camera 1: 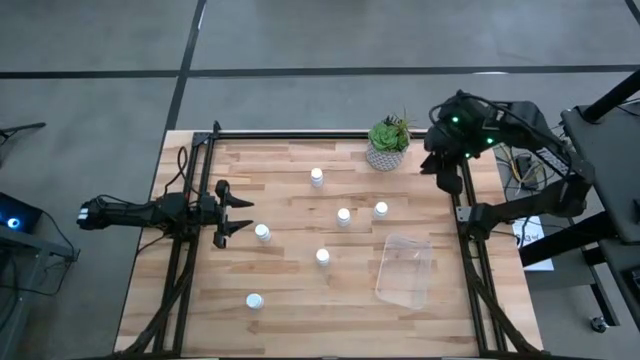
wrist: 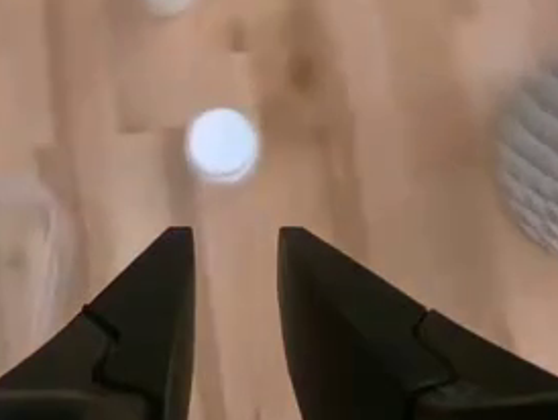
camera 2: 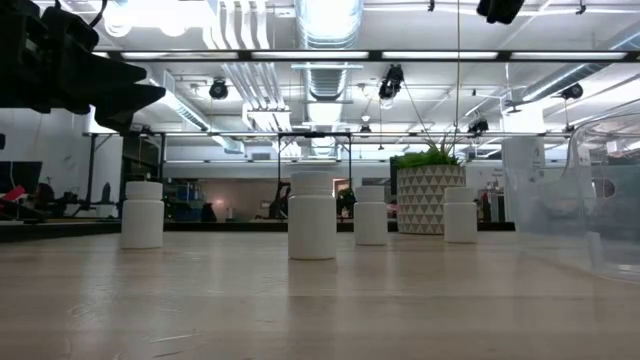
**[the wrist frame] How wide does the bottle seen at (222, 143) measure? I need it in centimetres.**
4.4 centimeters

